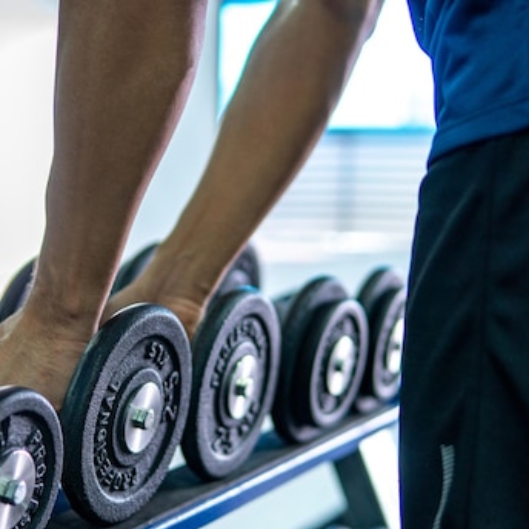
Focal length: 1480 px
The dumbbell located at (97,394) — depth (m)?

The depth is 1.107 m.

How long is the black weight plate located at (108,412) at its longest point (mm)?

I'd say 173 mm.

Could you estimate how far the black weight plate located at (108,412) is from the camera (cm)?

Close to 113.3 cm.

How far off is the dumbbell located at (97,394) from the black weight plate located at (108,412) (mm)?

Straight line: 31 mm.

